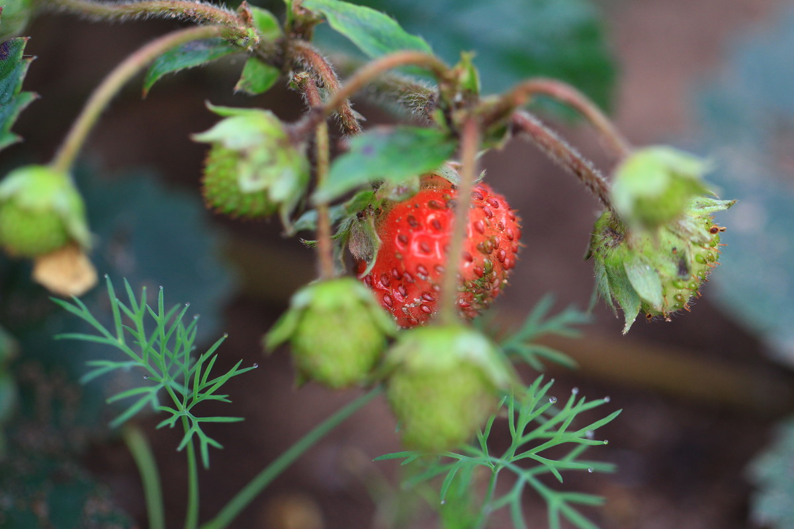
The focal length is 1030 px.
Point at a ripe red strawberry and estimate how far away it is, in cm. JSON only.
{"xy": [429, 248], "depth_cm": 11.6}
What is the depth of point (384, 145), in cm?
9.8
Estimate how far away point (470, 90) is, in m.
0.10
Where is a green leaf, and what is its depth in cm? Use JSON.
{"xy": [385, 158], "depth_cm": 9.7}
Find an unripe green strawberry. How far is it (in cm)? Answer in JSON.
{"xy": [656, 260], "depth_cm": 11.0}
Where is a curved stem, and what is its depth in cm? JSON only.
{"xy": [460, 219], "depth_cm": 9.3}
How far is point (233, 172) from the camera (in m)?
0.10
